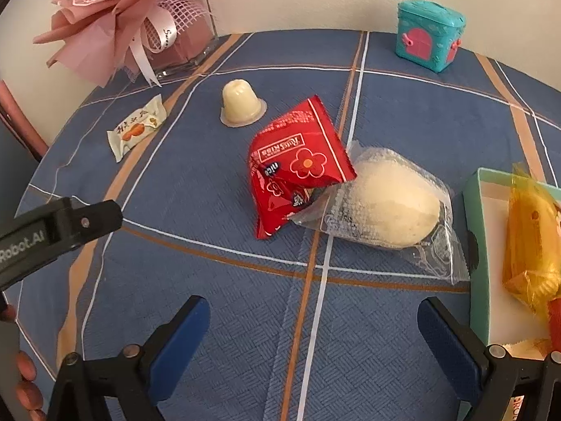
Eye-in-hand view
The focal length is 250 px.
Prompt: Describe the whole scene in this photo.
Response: Several small wrapped items and a little cup sit on a blue cloth with orange and white lines. A pink wrapped decoration and a teal chest-shaped box are at the back, and a tray with packaged items is on the right. Dark gripper parts show at the edges of the view.

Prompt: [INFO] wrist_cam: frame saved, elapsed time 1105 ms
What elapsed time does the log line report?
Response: 1105 ms

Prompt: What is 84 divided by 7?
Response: 12

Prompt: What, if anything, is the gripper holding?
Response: Nothing; it is empty

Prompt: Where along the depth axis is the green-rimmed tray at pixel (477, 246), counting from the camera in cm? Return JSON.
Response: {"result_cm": 13.6}

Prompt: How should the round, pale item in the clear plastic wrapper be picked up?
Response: Grip it gently so that it isn't squashed inside its wrapper.

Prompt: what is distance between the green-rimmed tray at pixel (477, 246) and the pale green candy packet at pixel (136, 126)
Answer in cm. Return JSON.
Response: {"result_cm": 34.6}

